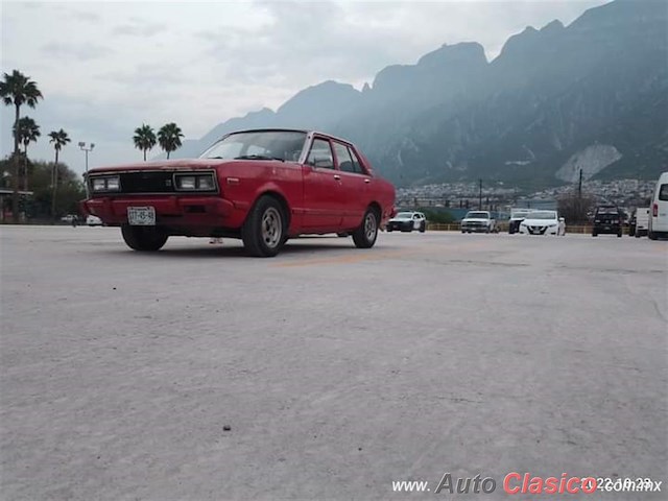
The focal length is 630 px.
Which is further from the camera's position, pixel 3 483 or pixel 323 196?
pixel 323 196

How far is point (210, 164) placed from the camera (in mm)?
6887

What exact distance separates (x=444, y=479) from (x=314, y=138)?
7.32 meters

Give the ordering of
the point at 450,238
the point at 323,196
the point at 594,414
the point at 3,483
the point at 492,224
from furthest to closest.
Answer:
the point at 492,224
the point at 450,238
the point at 323,196
the point at 594,414
the point at 3,483

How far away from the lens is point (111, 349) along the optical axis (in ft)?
9.75

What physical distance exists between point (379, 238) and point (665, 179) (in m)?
9.92

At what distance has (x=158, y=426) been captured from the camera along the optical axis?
2057mm

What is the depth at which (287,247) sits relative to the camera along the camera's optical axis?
984 centimetres

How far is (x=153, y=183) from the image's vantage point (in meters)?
7.14

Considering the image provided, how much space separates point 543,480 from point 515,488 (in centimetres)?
10

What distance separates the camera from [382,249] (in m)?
10.2

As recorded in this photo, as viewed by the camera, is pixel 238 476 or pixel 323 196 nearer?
pixel 238 476

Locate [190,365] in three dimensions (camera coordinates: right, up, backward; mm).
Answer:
(-628, -504, -2740)

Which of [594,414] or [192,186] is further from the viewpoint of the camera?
[192,186]

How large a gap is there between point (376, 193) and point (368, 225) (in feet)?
1.84

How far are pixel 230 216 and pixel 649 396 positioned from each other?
5.15 metres

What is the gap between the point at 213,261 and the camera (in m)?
7.01

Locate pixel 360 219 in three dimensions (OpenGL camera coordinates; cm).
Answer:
(43, 49, -1001)

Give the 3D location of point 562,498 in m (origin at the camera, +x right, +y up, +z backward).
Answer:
(0.61, -0.67, -1.69)

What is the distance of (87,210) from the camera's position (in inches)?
313

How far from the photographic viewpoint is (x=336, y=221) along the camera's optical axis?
915cm

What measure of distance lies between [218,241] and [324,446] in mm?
9253

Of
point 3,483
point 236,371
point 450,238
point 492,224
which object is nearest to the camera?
point 3,483
